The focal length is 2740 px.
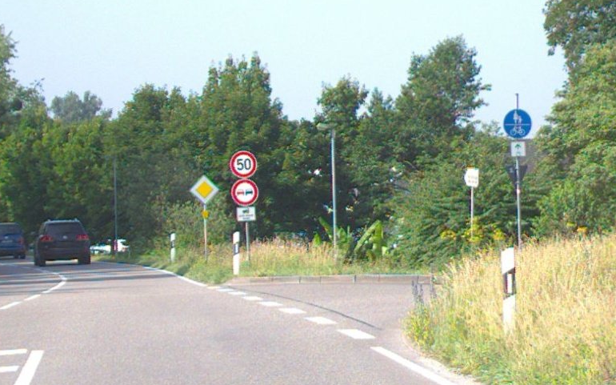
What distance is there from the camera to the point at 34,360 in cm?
2372

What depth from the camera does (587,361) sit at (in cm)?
2018

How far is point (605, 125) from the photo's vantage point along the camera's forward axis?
6568cm

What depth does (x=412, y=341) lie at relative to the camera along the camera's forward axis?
86.1 feet

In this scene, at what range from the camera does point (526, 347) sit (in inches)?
891

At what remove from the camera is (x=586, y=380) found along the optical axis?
19442mm

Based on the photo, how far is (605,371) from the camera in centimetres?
1949

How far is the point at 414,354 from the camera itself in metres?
24.6
